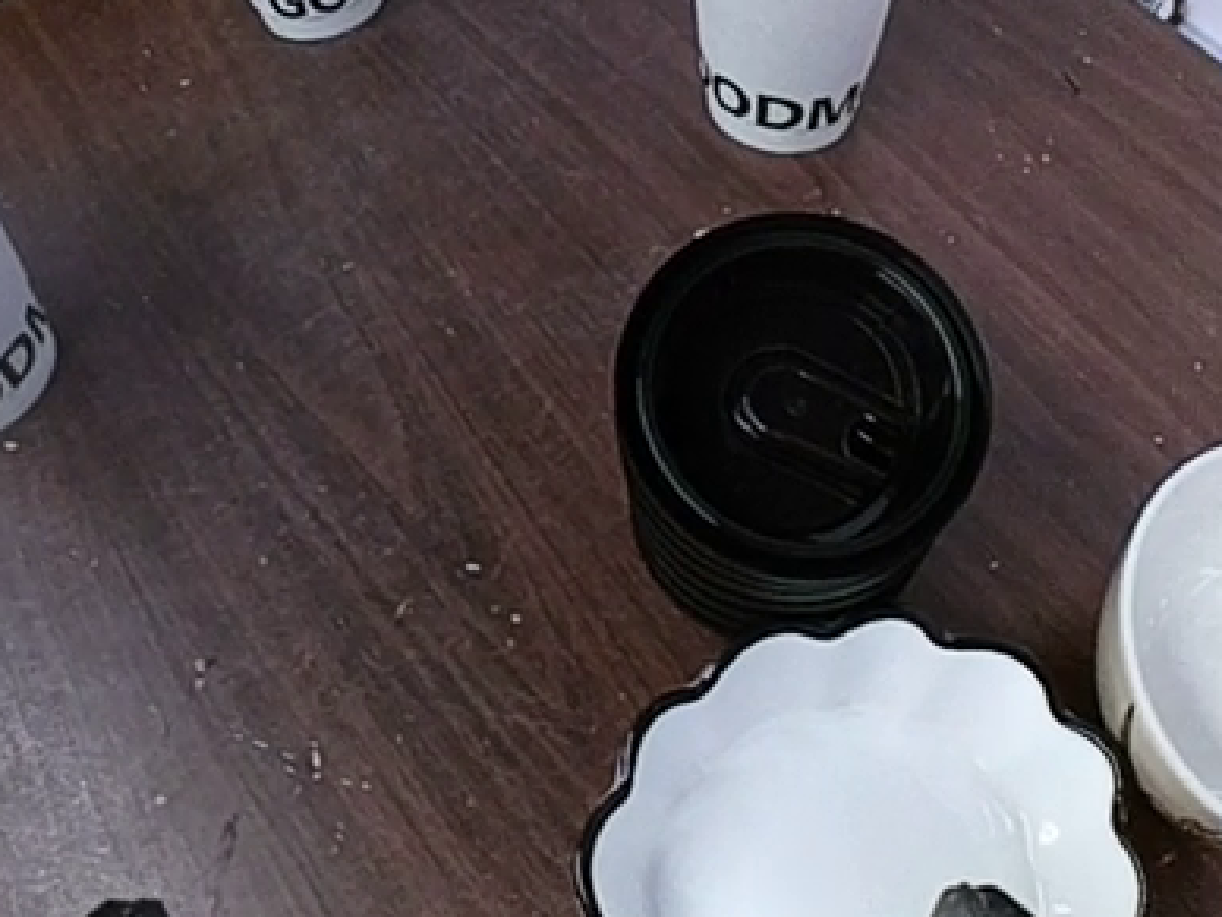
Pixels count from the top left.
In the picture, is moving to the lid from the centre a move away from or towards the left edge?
away from

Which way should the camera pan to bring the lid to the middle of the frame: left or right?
right

